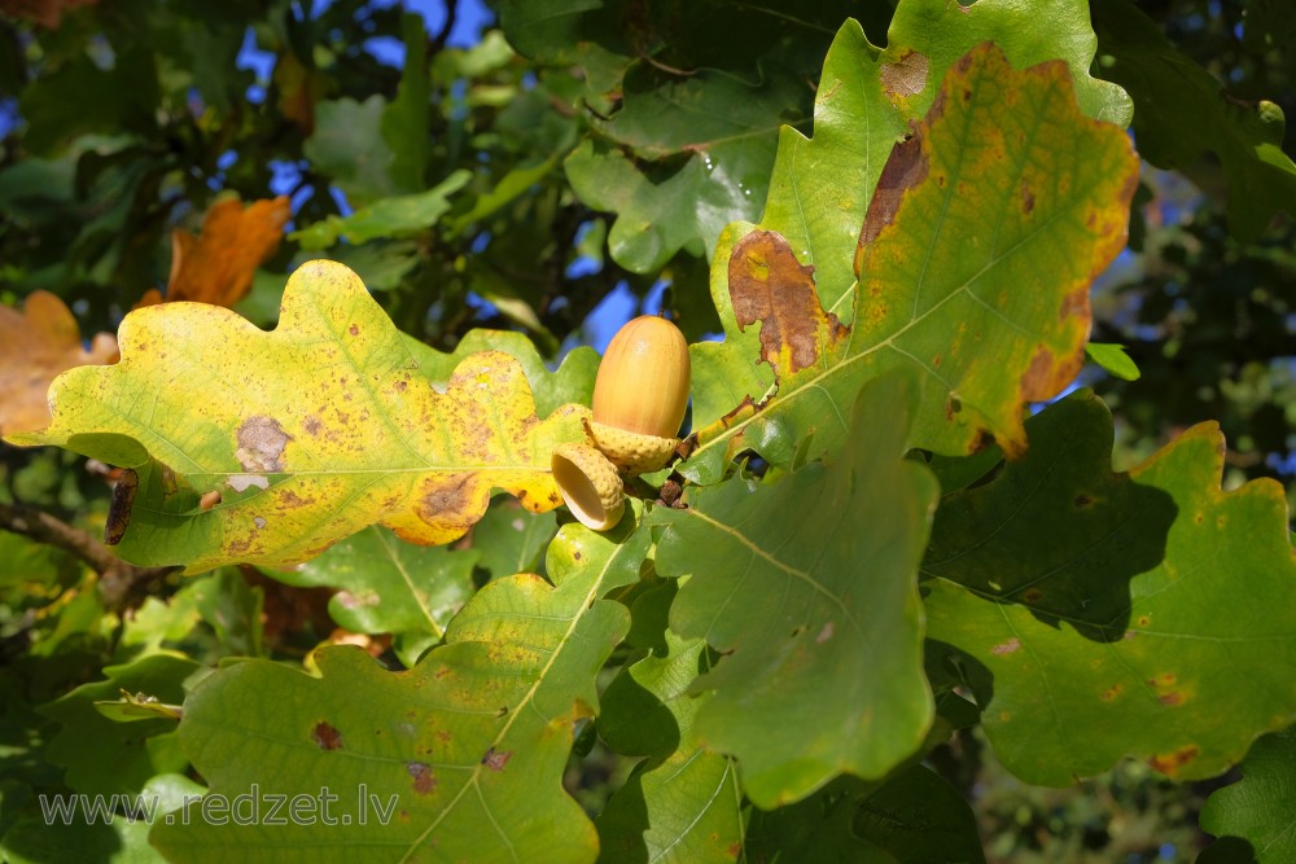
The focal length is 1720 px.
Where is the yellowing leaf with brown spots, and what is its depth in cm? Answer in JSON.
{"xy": [948, 272], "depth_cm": 28.4}
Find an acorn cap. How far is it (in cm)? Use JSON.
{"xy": [633, 448], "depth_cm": 31.5}
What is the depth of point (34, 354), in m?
0.457
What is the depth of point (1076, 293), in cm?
26.0
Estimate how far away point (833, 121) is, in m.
0.316
